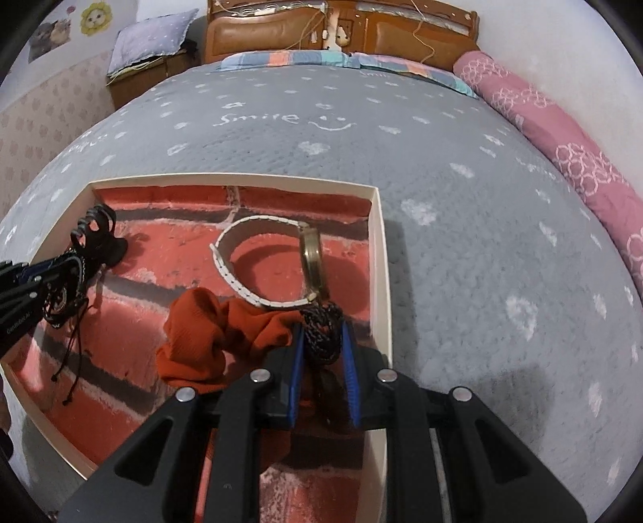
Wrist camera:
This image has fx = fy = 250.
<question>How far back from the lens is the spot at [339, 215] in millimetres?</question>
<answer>201 mm</answer>
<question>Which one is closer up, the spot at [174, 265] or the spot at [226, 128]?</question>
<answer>The spot at [174, 265]</answer>
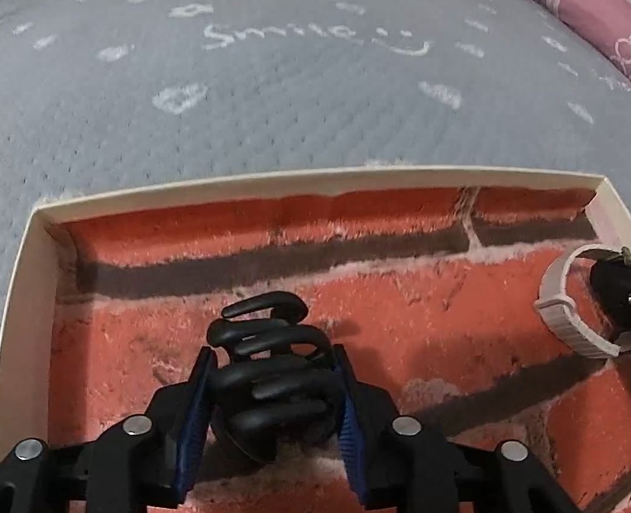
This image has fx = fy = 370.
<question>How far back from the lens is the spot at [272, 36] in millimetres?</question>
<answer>302 mm</answer>
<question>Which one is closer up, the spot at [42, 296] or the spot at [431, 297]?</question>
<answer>The spot at [42, 296]</answer>
